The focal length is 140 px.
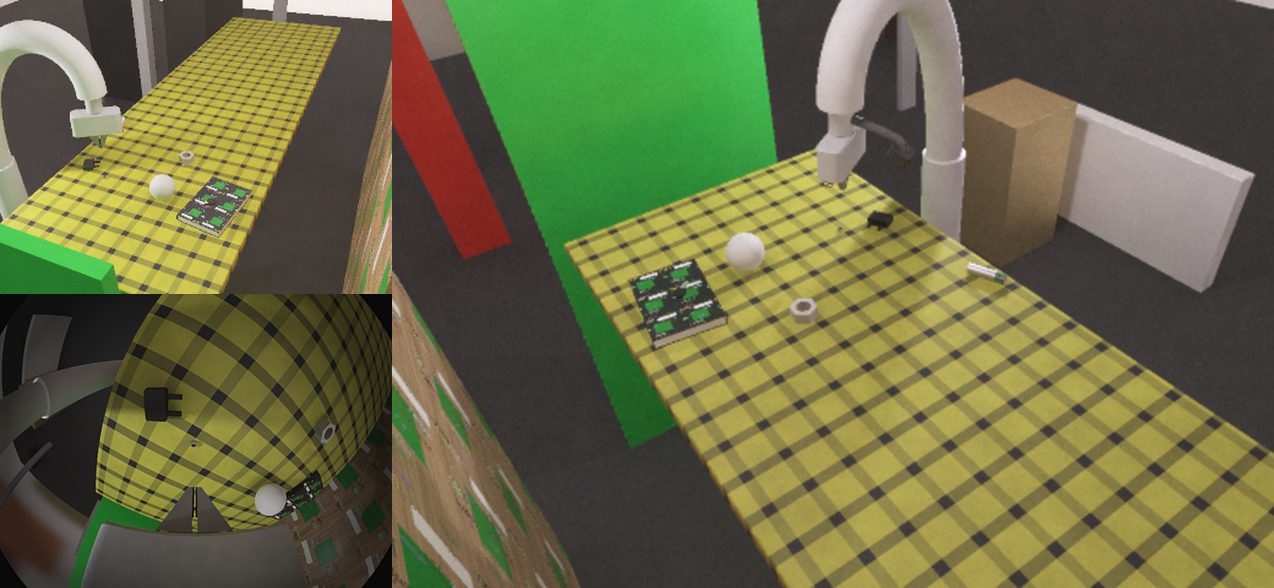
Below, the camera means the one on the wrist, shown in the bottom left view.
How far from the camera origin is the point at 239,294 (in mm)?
90

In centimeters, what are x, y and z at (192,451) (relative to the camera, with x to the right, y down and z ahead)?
(-0.6, 1.5, 21.1)

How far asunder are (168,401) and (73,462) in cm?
223.9

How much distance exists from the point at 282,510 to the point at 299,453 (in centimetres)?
19.9

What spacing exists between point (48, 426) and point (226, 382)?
7.755 feet

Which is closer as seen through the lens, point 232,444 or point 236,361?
point 236,361

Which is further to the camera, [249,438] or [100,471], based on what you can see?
[100,471]

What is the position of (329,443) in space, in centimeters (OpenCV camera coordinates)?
(28.6, 0.4, 19.6)

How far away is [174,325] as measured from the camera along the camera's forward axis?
11.7 centimetres

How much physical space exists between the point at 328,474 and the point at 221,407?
0.368 m

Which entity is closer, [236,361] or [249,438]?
[236,361]

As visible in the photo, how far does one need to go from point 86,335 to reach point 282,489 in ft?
5.126

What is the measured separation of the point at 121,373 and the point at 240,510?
0.384 m

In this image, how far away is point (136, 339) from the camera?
125 millimetres

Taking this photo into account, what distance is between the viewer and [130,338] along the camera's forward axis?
74.9 centimetres

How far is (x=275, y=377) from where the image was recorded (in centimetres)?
14.6

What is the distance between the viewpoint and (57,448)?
134.4 cm

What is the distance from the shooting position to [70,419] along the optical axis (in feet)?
3.594

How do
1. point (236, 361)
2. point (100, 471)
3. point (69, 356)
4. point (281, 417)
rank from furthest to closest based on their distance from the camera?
point (69, 356) > point (100, 471) > point (281, 417) > point (236, 361)

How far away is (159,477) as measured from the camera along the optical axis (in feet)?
0.808

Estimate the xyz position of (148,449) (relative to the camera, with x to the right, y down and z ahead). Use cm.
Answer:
(-7.7, 1.3, 21.1)

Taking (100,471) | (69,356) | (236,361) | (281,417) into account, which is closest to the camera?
(236,361)

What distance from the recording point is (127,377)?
15.0 cm
